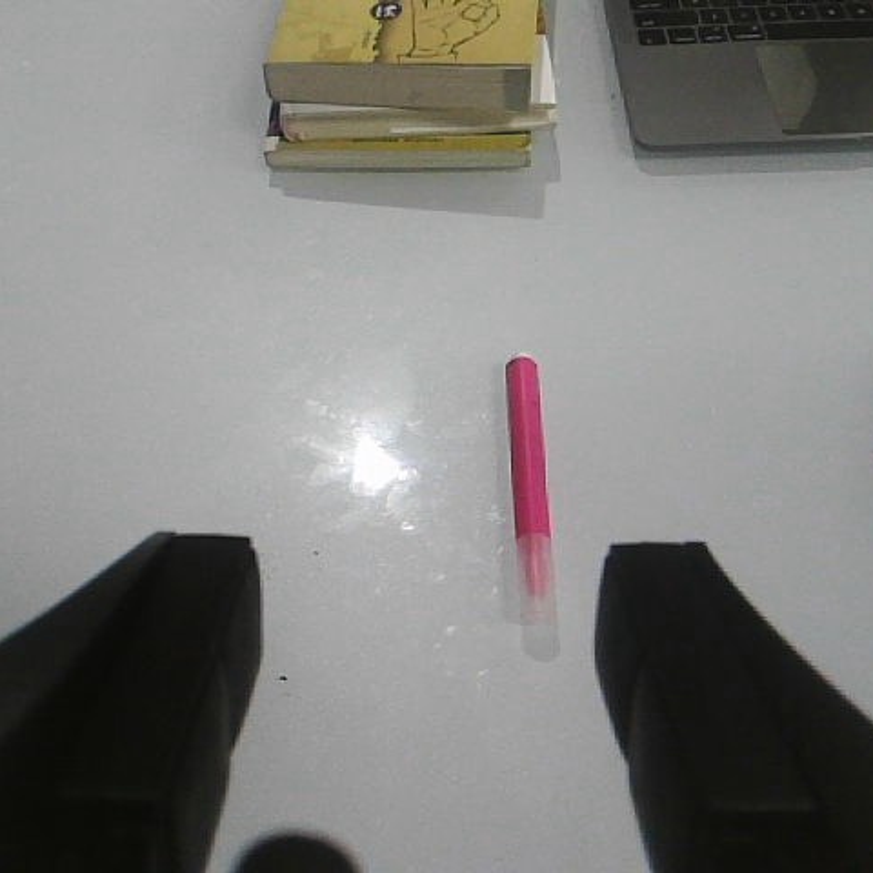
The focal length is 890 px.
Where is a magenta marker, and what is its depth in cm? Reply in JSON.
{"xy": [524, 399], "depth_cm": 41.4}
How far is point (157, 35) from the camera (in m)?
0.599
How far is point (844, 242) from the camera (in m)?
0.483
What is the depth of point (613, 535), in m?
0.392
